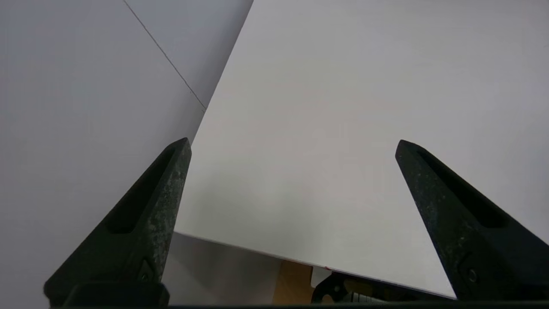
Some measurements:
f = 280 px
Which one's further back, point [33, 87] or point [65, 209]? Point [65, 209].
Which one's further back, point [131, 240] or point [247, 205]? Point [247, 205].
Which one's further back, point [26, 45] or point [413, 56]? Point [413, 56].
